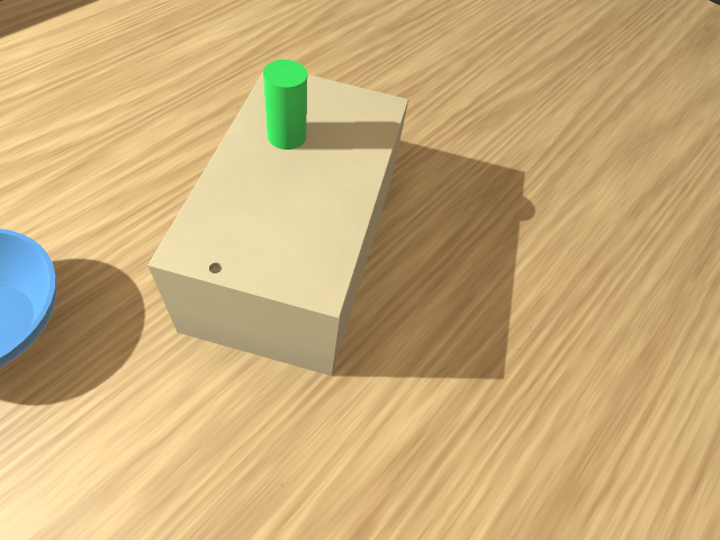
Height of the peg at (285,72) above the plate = 4.6 cm
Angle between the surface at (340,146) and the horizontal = 0 deg
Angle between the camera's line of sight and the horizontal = 56 deg
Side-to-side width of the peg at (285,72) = 2.5 cm
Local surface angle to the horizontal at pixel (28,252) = 70 deg
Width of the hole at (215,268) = 0.7 cm
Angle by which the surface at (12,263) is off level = 52 deg
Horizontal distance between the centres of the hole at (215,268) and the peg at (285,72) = 10.6 cm
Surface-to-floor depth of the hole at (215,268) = 0.4 cm
